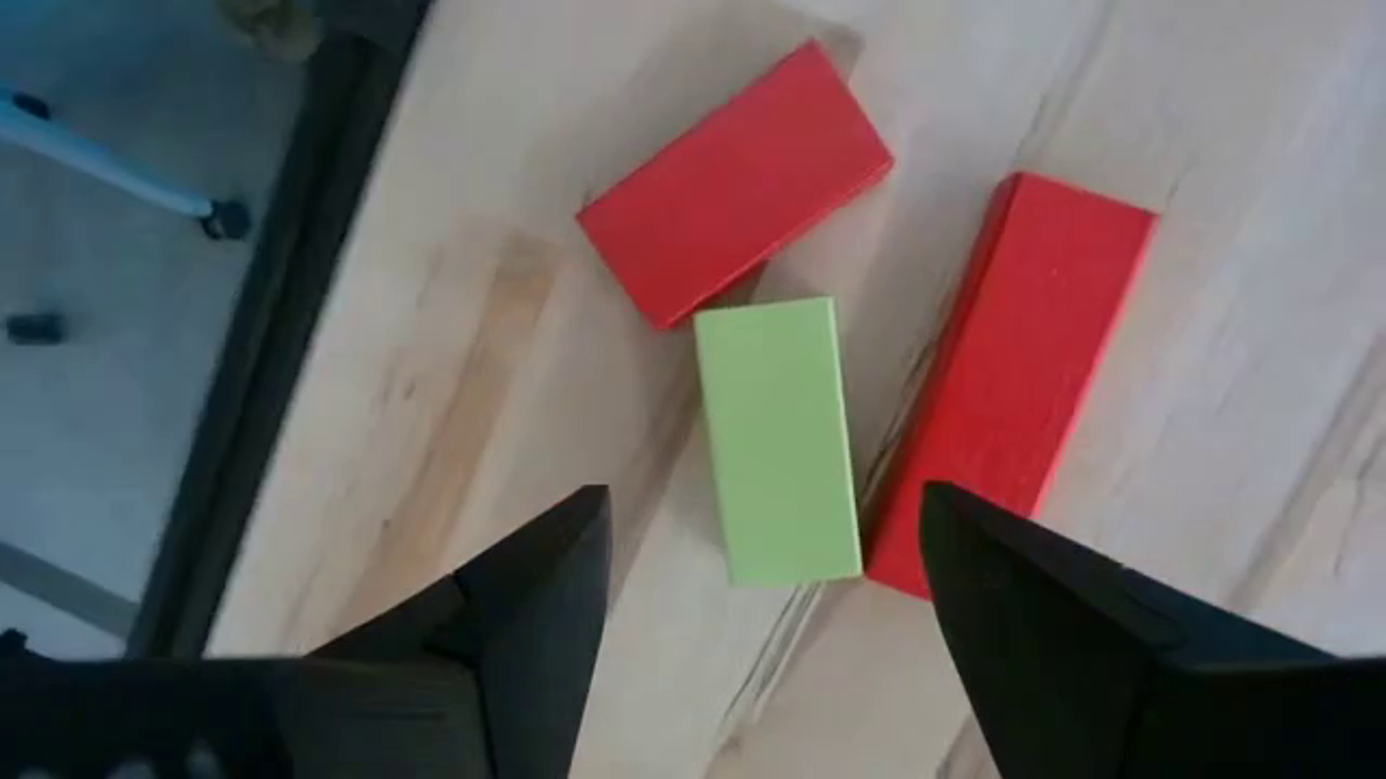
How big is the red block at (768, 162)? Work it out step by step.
Physical size ≈ 6.1 cm
Endpoints: (615, 273), (855, 101)
Size in pixels = √((855 - 615)² + (273 - 101)²) = 295 px
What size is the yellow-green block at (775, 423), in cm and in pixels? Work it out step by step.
Physical size ≈ 6.0 cm
Endpoints: (762, 306), (795, 584)
Size in pixels = √((795 - 762)² + (584 - 306)²) = 280 px
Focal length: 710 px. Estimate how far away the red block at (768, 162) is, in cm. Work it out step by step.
Depth = focal length · physical size / size in pixels = 710 · 6.1 / 295 = 14.7 cm
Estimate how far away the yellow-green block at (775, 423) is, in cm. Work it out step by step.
Depth = focal length · physical size / size in pixels = 710 · 6.0 / 280 = 15.2 cm
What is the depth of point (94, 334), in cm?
84.6
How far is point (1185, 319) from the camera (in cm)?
15.5
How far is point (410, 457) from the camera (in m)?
0.179
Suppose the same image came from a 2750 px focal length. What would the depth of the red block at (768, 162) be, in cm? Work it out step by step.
Depth = focal length · physical size / size in pixels = 2750 · 6.1 / 295 = 56.9 cm
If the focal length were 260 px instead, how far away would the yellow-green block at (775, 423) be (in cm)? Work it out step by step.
Depth = focal length · physical size / size in pixels = 260 · 6.0 / 280 = 5.6 cm
